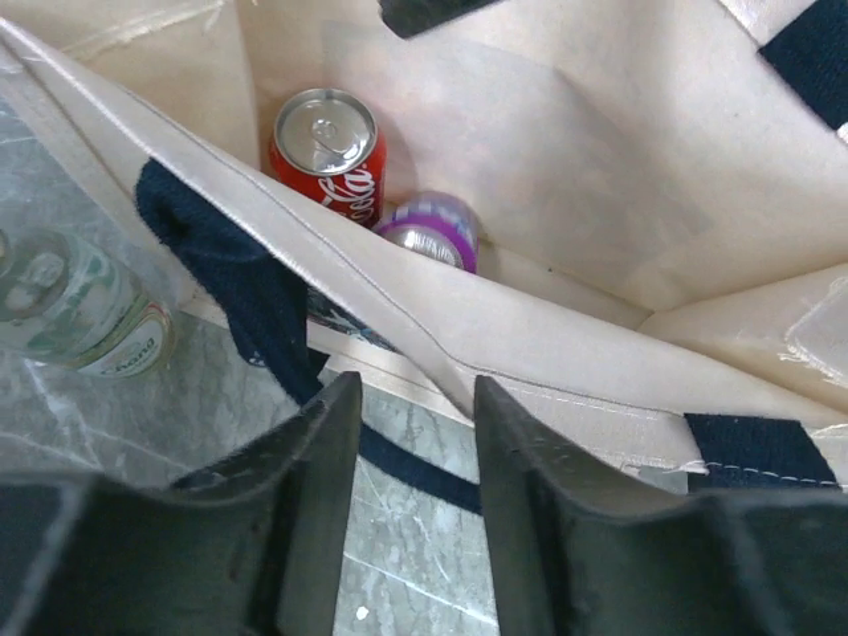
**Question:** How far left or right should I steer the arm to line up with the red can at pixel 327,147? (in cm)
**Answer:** 5 cm left

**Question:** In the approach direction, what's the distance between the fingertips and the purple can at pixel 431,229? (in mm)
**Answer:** 131 mm

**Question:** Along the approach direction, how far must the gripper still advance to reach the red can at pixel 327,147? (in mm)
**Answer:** 164 mm

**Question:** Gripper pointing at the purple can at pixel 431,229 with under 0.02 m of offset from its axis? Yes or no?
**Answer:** no

